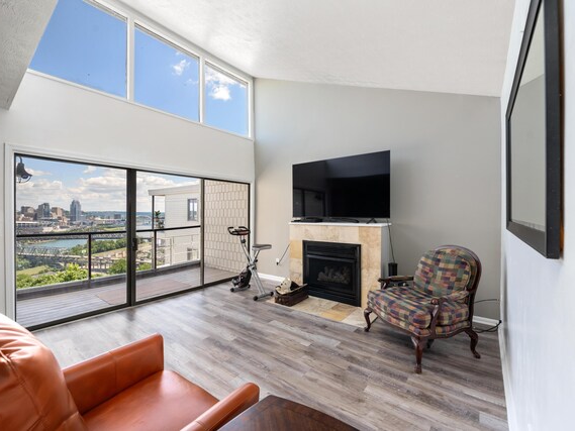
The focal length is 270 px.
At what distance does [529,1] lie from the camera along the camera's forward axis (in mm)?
1212

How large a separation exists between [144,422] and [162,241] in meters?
3.83

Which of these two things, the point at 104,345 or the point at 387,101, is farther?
the point at 387,101

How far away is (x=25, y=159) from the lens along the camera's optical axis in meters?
2.91

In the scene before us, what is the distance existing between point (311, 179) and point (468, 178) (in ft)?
6.75

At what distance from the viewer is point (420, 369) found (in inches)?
91.7

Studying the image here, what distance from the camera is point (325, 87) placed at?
4.50 m

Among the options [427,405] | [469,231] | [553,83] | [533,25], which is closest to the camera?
[553,83]

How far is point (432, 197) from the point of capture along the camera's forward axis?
3570 mm

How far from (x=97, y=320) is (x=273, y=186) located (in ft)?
11.2

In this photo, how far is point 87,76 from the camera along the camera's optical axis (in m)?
3.34

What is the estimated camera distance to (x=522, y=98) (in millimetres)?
1166

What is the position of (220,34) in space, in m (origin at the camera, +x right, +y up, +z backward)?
(-0.91, 2.45, -3.62)

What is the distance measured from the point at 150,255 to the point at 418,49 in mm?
4573

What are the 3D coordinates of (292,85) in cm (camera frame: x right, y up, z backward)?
(8, 239, -495)

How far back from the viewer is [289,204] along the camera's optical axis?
500 cm

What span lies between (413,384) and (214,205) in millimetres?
4766

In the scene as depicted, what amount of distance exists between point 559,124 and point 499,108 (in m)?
3.14

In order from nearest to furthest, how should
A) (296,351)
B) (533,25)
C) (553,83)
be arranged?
(553,83)
(533,25)
(296,351)

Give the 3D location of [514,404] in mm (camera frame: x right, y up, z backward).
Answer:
(1336, -1114, -1647)

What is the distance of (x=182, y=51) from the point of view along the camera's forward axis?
450cm

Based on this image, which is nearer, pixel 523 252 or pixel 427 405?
pixel 523 252

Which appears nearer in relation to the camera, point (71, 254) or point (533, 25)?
point (533, 25)
